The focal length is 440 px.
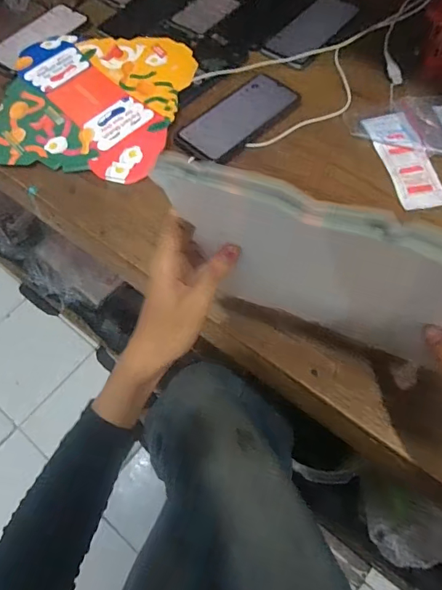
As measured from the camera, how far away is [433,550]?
0.76 meters

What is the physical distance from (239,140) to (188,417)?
36.0 cm

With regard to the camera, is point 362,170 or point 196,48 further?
point 196,48

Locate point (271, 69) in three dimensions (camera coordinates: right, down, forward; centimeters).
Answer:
(7.1, -32.2, 64.6)

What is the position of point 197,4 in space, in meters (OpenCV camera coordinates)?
(-0.038, -0.462, 0.717)

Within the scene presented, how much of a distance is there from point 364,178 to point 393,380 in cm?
25.6

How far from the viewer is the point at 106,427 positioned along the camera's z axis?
36.8cm

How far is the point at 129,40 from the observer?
67.7 cm

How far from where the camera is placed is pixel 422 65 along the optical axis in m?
0.61

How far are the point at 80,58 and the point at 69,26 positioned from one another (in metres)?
0.09

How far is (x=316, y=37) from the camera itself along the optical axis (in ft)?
2.21

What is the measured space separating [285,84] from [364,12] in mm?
296

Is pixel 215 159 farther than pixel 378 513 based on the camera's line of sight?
No

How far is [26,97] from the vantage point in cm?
63.2

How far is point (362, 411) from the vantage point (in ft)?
1.40

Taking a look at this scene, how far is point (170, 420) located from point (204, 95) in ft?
1.43

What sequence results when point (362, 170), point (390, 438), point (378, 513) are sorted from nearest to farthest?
point (390, 438), point (362, 170), point (378, 513)

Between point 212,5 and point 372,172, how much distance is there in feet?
1.30

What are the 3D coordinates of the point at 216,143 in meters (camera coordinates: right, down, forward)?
(-0.007, -0.198, 0.585)

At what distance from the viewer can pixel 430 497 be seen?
2.548 feet

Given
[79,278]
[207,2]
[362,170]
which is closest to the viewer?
[362,170]

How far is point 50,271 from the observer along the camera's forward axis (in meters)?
1.21

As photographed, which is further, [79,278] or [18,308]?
[18,308]
